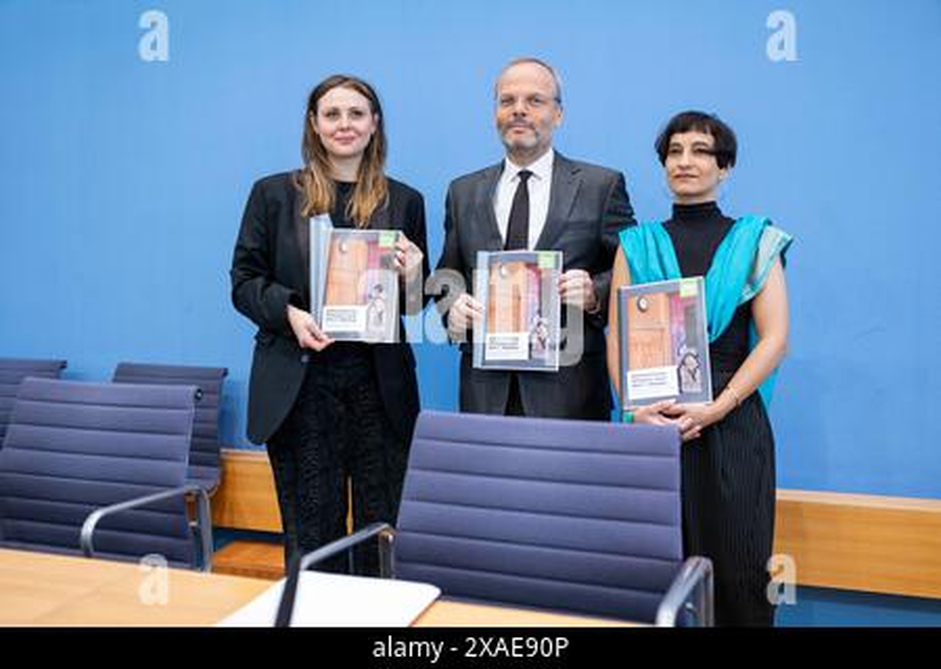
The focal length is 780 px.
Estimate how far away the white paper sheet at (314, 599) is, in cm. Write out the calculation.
Endpoints: (216, 625), (440, 592)
True size ≈ 35.3 cm
Apparent size = √((440 − 216)² + (625 − 592)²) = 226 px
Depth = focal length × true size / apparent size = 780 × 35.3 / 226 = 121.8 cm
